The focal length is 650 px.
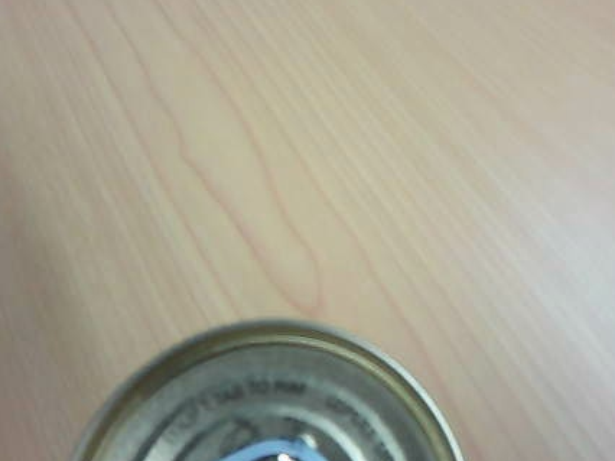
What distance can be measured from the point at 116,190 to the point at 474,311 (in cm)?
13.8

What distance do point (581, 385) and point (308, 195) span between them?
111mm

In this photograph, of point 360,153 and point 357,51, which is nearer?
point 360,153

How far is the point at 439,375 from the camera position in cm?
19.5

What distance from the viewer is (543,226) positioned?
0.219m

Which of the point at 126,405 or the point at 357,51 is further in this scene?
the point at 357,51

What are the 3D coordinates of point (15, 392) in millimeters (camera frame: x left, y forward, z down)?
(91, 210, 51)

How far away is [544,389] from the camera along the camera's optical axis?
188mm

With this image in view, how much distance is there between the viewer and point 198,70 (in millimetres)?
283

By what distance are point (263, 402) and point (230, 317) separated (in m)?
0.124

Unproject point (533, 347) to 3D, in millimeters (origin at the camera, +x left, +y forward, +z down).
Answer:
(-69, 195, 36)

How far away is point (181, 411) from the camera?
3.66 inches

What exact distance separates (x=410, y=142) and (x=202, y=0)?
128mm

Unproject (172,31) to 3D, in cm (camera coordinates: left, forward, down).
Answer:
(5.9, 29.9, -8.8)

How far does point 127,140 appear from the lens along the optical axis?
264 millimetres

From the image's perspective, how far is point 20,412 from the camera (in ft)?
0.674

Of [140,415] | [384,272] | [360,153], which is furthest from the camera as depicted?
[360,153]

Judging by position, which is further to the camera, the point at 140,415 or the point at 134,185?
the point at 134,185

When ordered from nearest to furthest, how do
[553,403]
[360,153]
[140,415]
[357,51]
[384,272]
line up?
[140,415]
[553,403]
[384,272]
[360,153]
[357,51]

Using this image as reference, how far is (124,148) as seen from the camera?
262 millimetres

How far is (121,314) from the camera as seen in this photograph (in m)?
0.220

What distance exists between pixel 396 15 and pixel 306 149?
3.23 inches

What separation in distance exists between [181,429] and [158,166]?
0.576ft
